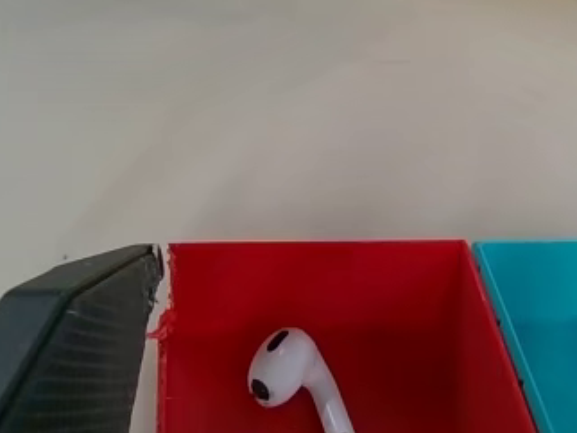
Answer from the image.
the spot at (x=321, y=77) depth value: 309 mm
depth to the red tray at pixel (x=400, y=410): 195 mm
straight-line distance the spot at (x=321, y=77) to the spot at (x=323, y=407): 165 mm
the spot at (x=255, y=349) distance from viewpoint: 206 mm
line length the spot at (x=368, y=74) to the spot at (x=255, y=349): 159 mm
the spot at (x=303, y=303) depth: 199 mm
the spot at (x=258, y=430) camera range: 188 mm
